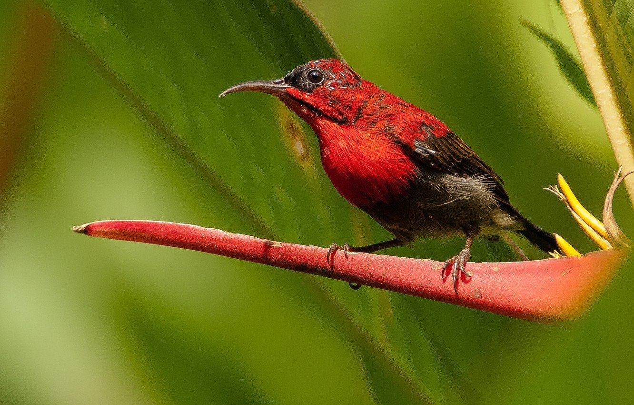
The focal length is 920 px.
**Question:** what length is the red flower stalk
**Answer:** approx. 15.2 cm

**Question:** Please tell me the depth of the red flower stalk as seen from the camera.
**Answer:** approx. 27.0 cm

